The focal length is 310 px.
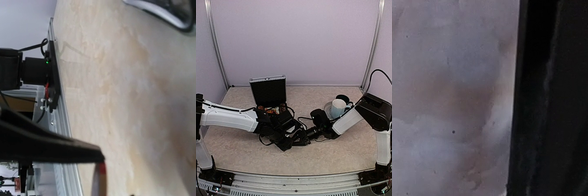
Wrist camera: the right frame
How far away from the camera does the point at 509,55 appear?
0.425 ft

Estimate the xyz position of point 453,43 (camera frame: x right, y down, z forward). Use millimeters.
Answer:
(-16, -24, 131)

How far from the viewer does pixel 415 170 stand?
0.132 meters

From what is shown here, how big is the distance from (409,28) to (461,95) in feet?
0.126

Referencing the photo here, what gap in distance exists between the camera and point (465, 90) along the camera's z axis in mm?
131

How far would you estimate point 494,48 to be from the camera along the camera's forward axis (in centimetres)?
13.0

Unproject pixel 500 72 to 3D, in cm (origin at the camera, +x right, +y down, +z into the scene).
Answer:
(0.4, -1.1, 13.0)

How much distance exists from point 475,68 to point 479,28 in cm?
1.7

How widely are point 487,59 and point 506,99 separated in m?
0.019

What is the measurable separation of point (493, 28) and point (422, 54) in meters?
0.032

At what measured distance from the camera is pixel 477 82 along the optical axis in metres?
0.130

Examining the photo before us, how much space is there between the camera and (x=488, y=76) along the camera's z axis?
13.0 cm

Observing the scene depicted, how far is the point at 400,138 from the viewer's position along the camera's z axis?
0.132 meters

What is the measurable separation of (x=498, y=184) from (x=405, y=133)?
46 millimetres

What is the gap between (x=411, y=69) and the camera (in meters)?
0.132

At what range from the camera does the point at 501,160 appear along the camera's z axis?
12.9 centimetres

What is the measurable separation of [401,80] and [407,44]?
0.64 inches

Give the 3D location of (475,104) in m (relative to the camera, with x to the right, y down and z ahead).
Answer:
(-0.006, 0.003, 0.130)
